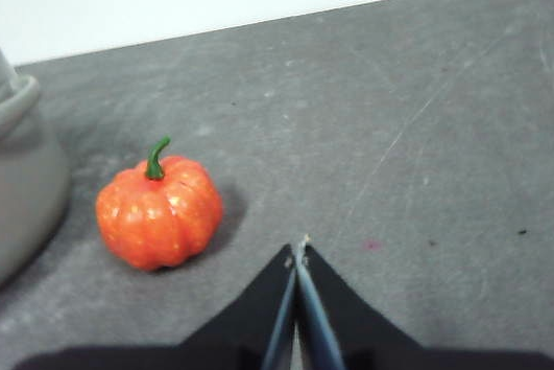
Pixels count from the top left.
Someone wants to drag the orange pumpkin to the pot at 11,160. Do they drag it right or left in the picture?
(a) right
(b) left
=> (b) left
Is the orange pumpkin narrower than a width of 1 inch?
(a) Yes
(b) No
=> (b) No
